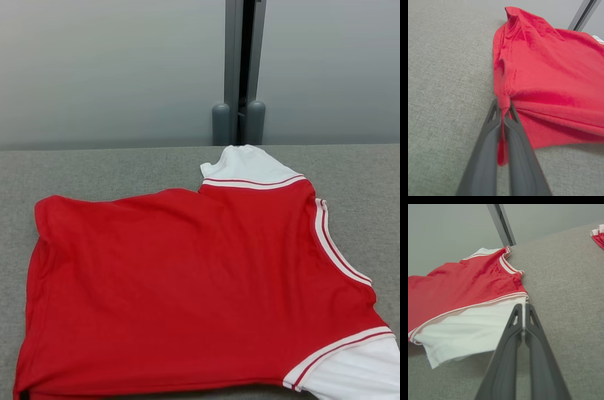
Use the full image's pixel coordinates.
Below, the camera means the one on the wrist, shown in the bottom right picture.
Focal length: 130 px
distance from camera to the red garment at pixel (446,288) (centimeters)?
The red garment at pixel (446,288) appears at a camera distance of 32.0 cm.
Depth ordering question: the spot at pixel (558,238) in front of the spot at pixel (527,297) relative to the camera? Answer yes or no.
No.
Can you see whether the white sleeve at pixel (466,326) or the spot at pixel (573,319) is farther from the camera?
Of the white sleeve at pixel (466,326) and the spot at pixel (573,319), the one farther from the camera is the white sleeve at pixel (466,326).
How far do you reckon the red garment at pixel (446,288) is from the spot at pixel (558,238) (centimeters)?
The segment joining the red garment at pixel (446,288) and the spot at pixel (558,238) has a length of 30.4 cm.
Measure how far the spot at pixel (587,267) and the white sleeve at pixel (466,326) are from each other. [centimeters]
Straight-line distance, the spot at pixel (587,267) to the white sleeve at pixel (466,326): 20.6 cm.
